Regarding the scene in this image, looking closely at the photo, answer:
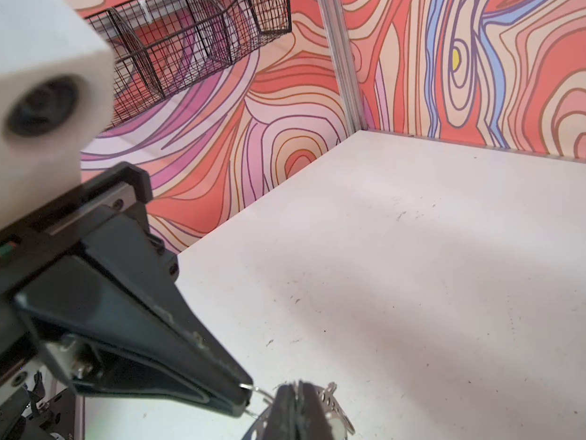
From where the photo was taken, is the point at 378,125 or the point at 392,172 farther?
the point at 378,125

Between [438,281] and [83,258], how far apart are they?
14.27 inches

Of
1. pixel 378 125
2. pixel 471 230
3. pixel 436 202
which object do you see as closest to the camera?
pixel 471 230

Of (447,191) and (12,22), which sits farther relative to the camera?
(447,191)

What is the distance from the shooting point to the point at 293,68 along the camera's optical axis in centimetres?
70.8

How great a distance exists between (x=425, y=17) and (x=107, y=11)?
530 millimetres

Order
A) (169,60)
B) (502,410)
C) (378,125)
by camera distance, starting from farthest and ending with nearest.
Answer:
(378,125) → (169,60) → (502,410)

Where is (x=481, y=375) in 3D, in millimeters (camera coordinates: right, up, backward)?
(168, -130, -282)

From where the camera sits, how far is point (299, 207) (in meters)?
0.61

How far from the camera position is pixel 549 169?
455mm

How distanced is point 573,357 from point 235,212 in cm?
61.1

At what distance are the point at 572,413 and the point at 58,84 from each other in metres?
0.36

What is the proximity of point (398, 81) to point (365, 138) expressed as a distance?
0.13 m

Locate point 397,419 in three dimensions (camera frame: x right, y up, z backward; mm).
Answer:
(91, -164, -278)

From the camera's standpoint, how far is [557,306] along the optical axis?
0.999 ft

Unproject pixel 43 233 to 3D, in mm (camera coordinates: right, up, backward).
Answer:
(-90, -5, -114)

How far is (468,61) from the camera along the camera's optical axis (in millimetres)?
541

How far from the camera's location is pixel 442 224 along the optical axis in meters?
0.44

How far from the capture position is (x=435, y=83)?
61.0 cm

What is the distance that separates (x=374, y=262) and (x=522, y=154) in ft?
0.99

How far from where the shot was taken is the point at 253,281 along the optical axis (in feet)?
1.61

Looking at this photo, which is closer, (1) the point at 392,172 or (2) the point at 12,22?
(2) the point at 12,22

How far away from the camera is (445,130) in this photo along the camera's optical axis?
0.64m
